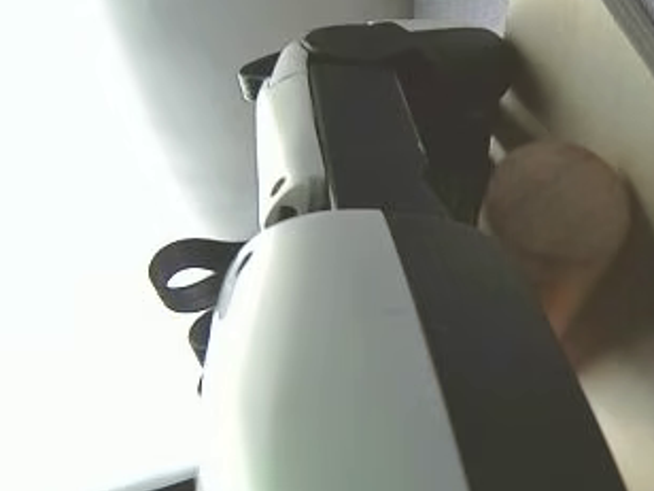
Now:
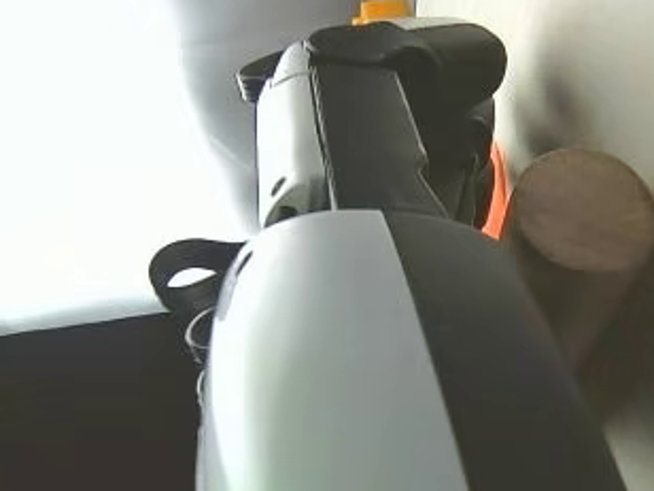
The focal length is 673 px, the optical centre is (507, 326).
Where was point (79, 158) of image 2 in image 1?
[113, 363]
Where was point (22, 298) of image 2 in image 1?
[62, 485]
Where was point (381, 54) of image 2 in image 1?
on the gripper
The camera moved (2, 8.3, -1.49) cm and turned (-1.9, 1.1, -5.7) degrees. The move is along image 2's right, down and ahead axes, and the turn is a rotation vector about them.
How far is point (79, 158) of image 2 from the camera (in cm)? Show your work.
Match in image 1: (113, 363)
Lens distortion: too large to triangulate
Estimated depth ≈ 37.9 cm
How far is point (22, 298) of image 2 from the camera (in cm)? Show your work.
Match in image 1: (62, 485)
Lens distortion: too large to triangulate
Estimated depth ≈ 46.5 cm
